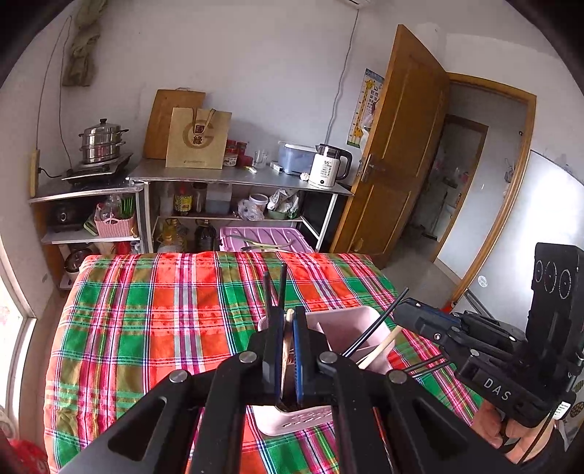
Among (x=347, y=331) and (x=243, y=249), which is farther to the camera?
(x=243, y=249)

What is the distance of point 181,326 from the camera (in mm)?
324

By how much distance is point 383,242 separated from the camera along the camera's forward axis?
179.5 centimetres

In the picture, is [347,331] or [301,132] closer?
[347,331]

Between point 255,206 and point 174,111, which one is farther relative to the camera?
point 255,206

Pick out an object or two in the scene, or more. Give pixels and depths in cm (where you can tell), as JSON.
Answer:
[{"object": "wooden chopstick", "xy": [380, 346]}, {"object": "wooden-handled utensil", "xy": [286, 346]}, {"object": "steamer pot", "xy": [102, 140]}, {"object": "pale pink utensil holder", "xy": [346, 328], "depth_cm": 26.8}, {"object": "wooden door", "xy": [401, 145], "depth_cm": 123.0}, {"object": "plaid tablecloth", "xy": [164, 320], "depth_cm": 32.2}]

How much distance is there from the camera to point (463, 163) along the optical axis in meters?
2.459

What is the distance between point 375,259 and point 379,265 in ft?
0.493

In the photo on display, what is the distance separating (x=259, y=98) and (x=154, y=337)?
1.411 meters

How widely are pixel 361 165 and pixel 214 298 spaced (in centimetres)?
117.4

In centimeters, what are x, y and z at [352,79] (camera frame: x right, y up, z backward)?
(46.4, 129.9, -122.8)

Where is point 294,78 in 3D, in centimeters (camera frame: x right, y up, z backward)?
(3.0, 115.6, -113.0)

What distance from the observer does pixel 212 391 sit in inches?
2.39

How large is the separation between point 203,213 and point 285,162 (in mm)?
607

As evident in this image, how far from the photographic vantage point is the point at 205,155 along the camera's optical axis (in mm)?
1026

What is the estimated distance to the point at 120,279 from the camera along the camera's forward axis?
0.353 metres

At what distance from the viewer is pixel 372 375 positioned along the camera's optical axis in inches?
2.86

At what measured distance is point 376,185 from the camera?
134.0 cm
